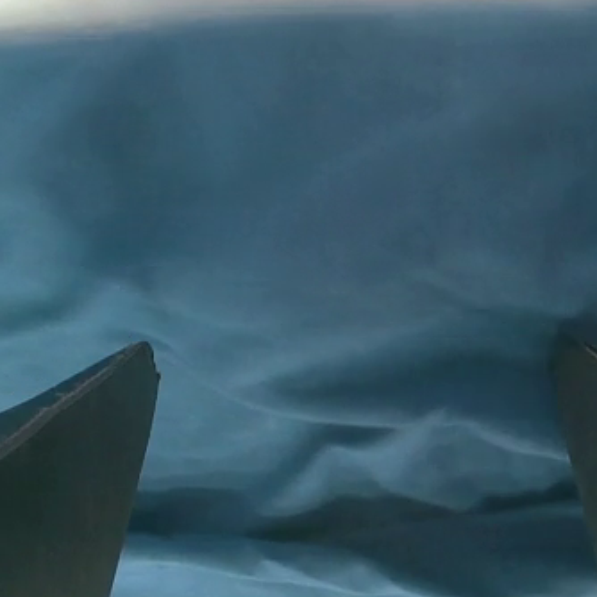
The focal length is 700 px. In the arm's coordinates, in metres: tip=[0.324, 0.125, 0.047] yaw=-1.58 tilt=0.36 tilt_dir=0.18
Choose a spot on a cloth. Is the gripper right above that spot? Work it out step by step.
Cloth: pixel (351, 213)
Going straight down, the gripper lands at: (361, 282)
Offset right in the picture ~ -0.002 m
Offset up in the picture ~ 0.018 m
Picture right, in the arm's axes = (cos(yaw), sin(yaw)) = (cos(-1.58), sin(-1.58)) = (-0.009, -1.000)
Picture up, in the arm's axes = (-sin(yaw), cos(yaw)) = (1.000, -0.009)
Move = offset right * picture right + offset up * picture up = -0.002 * (-0.009, -1.000) + 0.018 * (1.000, -0.009) = (0.018, 0.002) m
Target = tip + move = (0.324, 0.125) + (0.018, 0.002) = (0.342, 0.127) m
Length of the move = sqrt(0.018**2 + 0.002**2) = 0.018 m
Lined up (within 0.02 m)? 0.018 < 0.02, so yes
